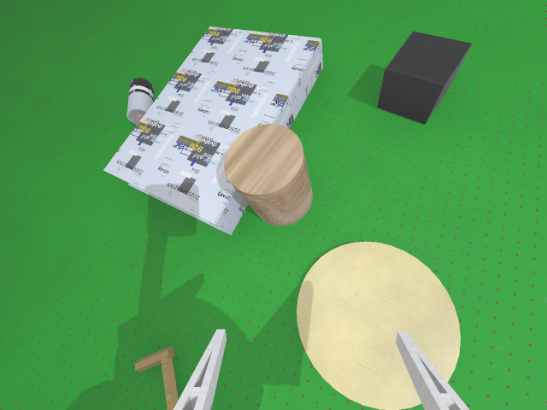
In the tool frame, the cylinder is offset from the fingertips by 0.8 in left, 1.9 in up and 2.9 in forward.
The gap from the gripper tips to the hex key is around 5.4 in.
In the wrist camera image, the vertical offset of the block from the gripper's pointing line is 4.2 in up.
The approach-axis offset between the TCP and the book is 6.5 in.
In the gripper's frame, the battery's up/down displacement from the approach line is 3.6 in up.
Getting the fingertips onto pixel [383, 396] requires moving 2.0 in right, 2.9 in down and 0.8 in forward.
